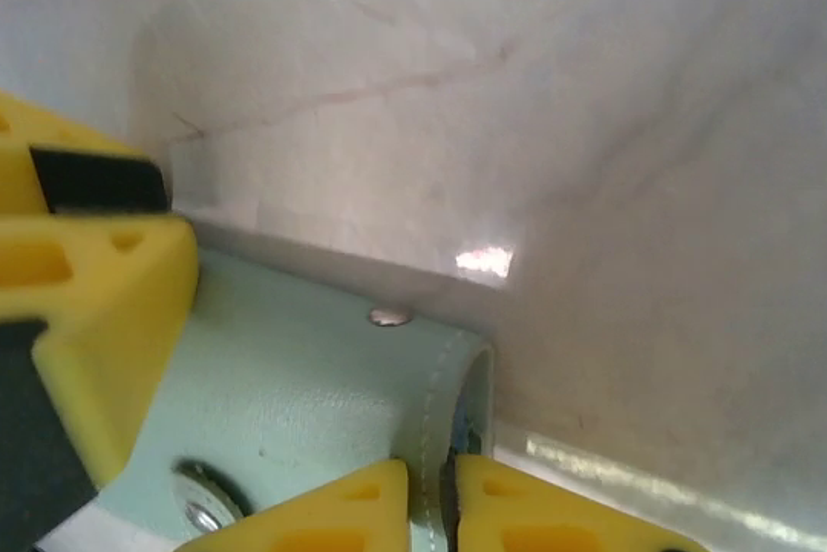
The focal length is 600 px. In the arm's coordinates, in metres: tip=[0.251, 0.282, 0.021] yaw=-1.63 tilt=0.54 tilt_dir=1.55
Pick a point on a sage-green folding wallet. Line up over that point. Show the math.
Sage-green folding wallet: at (308, 367)
Spot straight below the gripper: (432, 488)
Gap right in the picture ≈ -0.022 m
Gap up in the picture ≈ 0.017 m
Picture right, in the arm's axes = (cos(yaw), sin(yaw)) = (cos(-1.63), sin(-1.63)) = (-0.059, -0.998)
Picture up, in the arm's axes = (-sin(yaw), cos(yaw)) = (0.998, -0.059)
Move = gap right × picture right + gap up × picture up = -0.022 × (-0.059, -0.998) + 0.017 × (0.998, -0.059) = (0.018, 0.021) m
Goal = tip + move = (0.251, 0.282) + (0.018, 0.021) = (0.269, 0.303) m
Distance to move = √(0.018² + 0.021²) = 0.028 m
Already lined up (within 0.02 m)? 0.028 ≥ 0.02, so no
